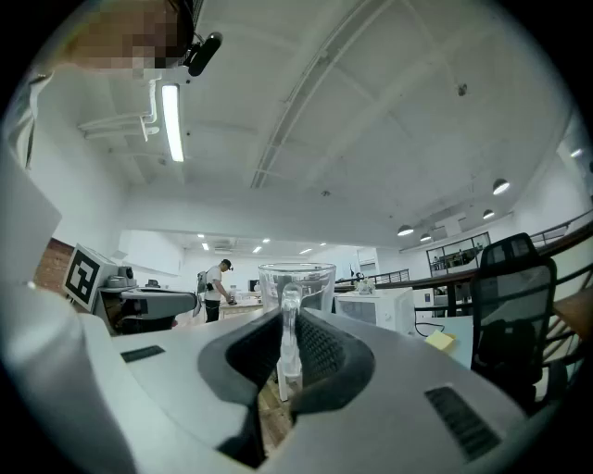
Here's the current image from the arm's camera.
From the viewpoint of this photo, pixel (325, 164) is 2.94 metres away.
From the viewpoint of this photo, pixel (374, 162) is 2.88 metres away.
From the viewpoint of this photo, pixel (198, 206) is 2.66 metres away.
